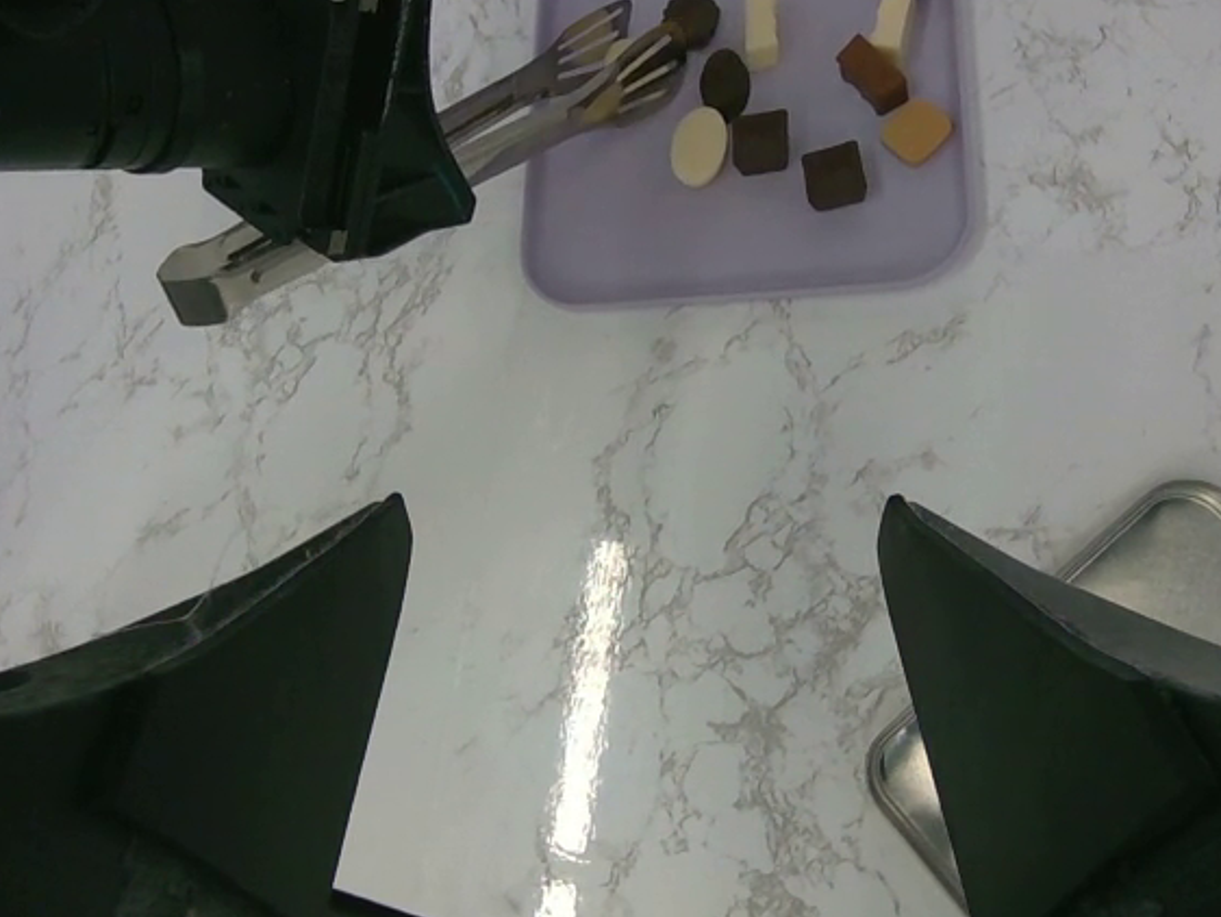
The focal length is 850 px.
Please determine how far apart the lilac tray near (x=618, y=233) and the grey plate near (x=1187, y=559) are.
29.2 centimetres
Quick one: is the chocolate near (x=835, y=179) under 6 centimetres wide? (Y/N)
Y
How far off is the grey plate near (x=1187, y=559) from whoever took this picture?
33.2 centimetres
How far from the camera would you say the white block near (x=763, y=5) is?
42.3 centimetres
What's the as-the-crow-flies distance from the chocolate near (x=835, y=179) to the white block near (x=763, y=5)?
10.5 centimetres
